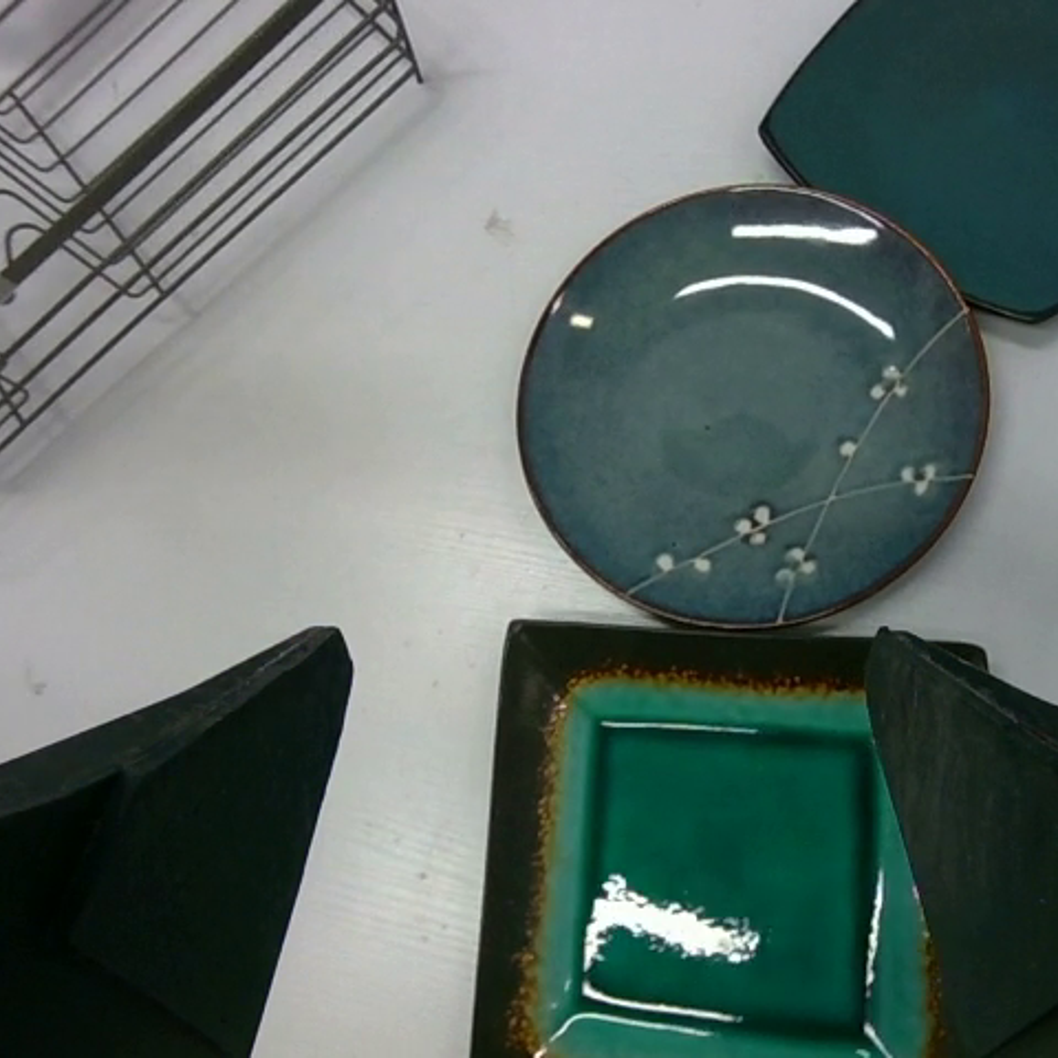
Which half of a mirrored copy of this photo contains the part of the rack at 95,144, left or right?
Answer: right
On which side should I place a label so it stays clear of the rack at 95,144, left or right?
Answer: right
